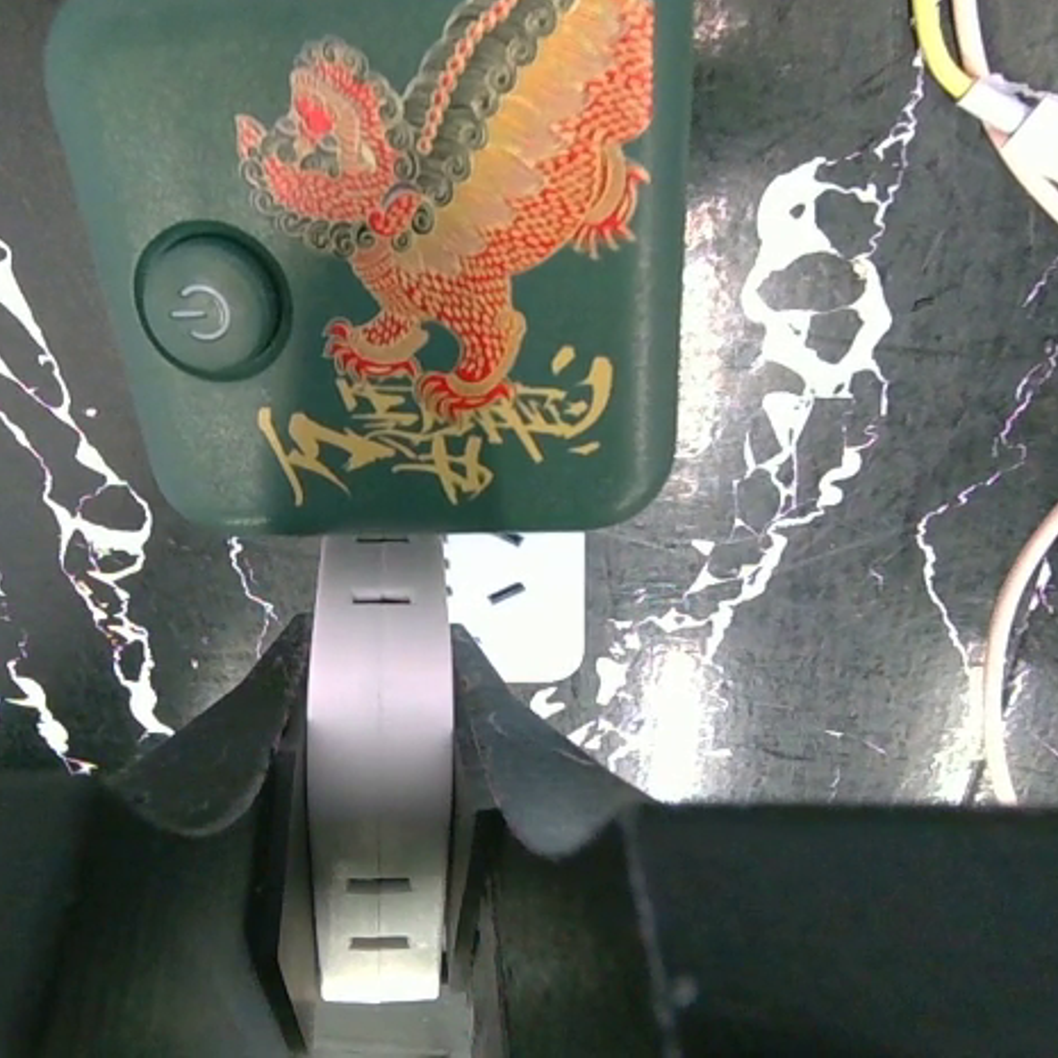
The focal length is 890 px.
Suppose the camera were aimed squarely at the round power button at [208, 296]. Which way, right or left, should it pan to center the dark green plug block at [381, 194]?

right

Turn the picture a quarter turn counterclockwise: would the round power button at [208, 296] be above or below the dark green plug block at [381, 194]?

below

